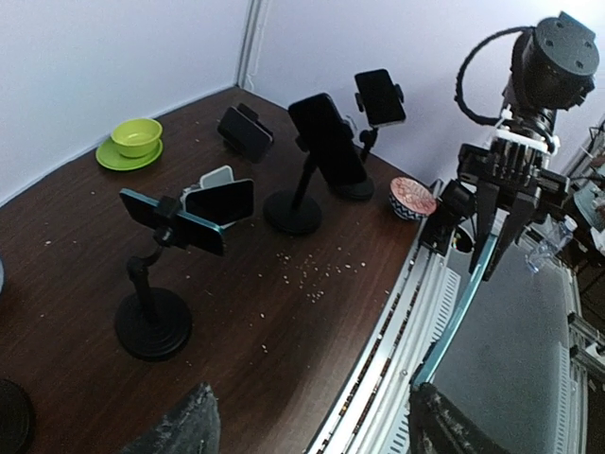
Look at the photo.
<question>What's the spatial distance between the spot at pixel [307, 168] and the spot at pixel [173, 191]?
(A) 0.056 m
(B) 0.270 m
(C) 0.123 m</question>
<answer>B</answer>
<question>What's the spatial distance between the spot at pixel [169, 95] and the spot at pixel [438, 385]?
(A) 0.920 m
(B) 0.465 m</question>
<answer>A</answer>
<question>What's the spatial distance between the spot at pixel [148, 222] and the spot at pixel [427, 11]?
(A) 0.781 m
(B) 0.211 m
(C) 0.406 m
(D) 0.110 m</question>
<answer>A</answer>
<question>Work out which of the spot at pixel [169, 95] and the spot at pixel [307, 168] is closer to the camera.
(A) the spot at pixel [307, 168]
(B) the spot at pixel [169, 95]</question>
<answer>A</answer>
<question>farther from camera: the spot at pixel [173, 191] or the spot at pixel [148, 222]?
(A) the spot at pixel [173, 191]
(B) the spot at pixel [148, 222]</question>
<answer>A</answer>
